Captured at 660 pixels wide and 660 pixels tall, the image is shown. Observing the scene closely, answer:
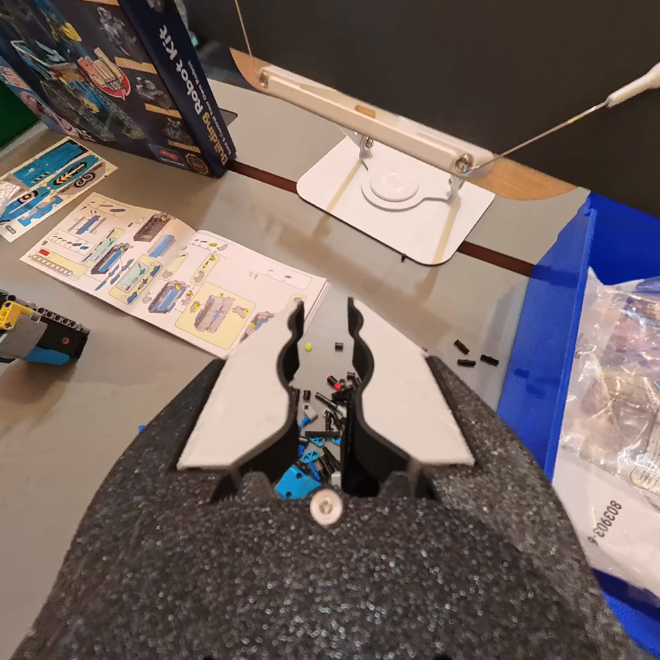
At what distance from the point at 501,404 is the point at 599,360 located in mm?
77

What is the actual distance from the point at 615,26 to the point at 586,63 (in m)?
0.014

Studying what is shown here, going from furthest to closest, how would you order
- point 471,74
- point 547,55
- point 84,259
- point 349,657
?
point 84,259, point 471,74, point 547,55, point 349,657

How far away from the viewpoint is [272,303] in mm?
304

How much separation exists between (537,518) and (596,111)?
21.5 centimetres

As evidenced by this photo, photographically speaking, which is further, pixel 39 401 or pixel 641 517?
pixel 39 401

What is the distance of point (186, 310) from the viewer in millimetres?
295

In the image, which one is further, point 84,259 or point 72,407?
point 84,259

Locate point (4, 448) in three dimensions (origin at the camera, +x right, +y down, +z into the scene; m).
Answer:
(-0.300, 0.109, 0.255)

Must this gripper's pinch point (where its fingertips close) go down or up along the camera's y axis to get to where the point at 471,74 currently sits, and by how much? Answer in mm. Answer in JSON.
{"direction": "up", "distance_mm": 145}

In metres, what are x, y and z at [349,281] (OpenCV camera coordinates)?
(0.022, -0.055, 0.315)

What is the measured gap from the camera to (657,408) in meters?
0.185

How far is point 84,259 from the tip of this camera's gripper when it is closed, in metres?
0.351

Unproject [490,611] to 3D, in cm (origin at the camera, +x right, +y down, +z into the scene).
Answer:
(2.3, 4.0, 4.0)

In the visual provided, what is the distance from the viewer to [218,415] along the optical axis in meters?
0.074

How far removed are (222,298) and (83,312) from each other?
0.159 m

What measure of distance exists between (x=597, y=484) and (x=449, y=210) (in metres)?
0.303

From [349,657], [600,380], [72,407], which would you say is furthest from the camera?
[72,407]

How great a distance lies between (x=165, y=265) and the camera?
1.068 feet

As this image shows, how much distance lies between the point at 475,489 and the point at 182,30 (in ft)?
1.411

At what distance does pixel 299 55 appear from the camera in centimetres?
22.7

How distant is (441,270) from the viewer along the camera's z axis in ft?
1.040

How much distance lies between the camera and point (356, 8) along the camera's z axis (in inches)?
7.48

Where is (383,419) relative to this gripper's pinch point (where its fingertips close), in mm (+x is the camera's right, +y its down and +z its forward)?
(15, 39, -80)

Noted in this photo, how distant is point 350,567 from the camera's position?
44mm

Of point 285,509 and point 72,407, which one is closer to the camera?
point 285,509

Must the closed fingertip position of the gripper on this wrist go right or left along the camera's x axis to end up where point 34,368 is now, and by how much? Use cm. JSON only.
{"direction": "left", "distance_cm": 30.4}
